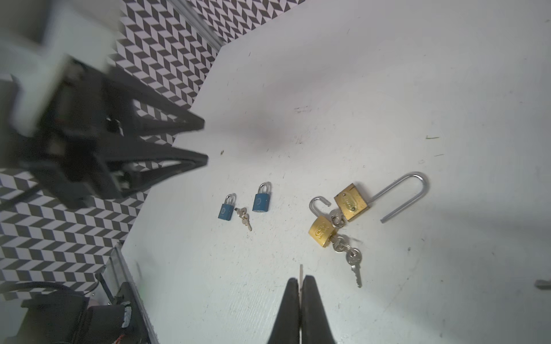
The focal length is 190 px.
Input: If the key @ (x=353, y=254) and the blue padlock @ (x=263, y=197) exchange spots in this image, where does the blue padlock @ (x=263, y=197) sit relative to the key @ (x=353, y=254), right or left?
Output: Right
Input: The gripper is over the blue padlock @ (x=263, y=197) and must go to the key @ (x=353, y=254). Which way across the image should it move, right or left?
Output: Right
